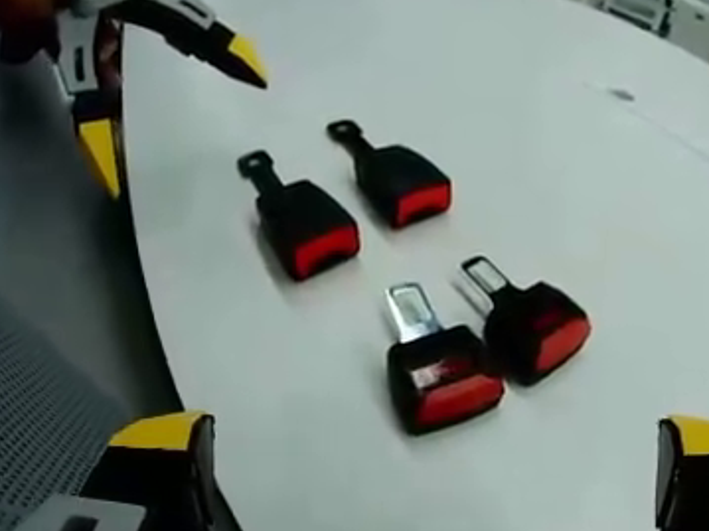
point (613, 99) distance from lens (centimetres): 46.9
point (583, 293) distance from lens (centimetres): 25.9
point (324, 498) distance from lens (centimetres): 18.5
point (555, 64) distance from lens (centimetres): 54.4
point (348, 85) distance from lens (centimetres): 47.0
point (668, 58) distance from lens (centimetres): 64.9
